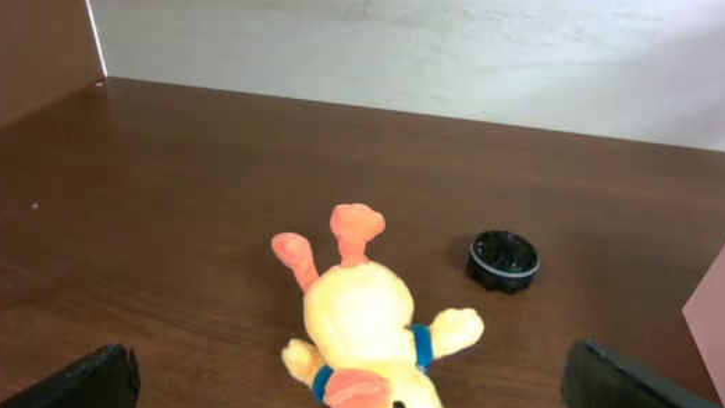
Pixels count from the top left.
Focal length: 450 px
What's the 3D distance the spot at (177, 382) to the spot at (177, 262)? Round it. Reply in plain English.
Roughly 11cm.

What's the 3D distance the spot at (42, 295) to the spot at (404, 266)? Round it. Reply in plain English.
Roughly 27cm.

What's the 3D distance the spot at (127, 293) to the spot at (670, 64)? Round it. Reply in plain English.
Roughly 60cm.

Quick one: the spot at (263, 208) or the spot at (177, 382), which is farther out from the camera? Reply in plain English.
The spot at (263, 208), it's more distant.

I need to know: is the spot at (127, 293) over 20cm from the camera? Answer yes or no.
yes

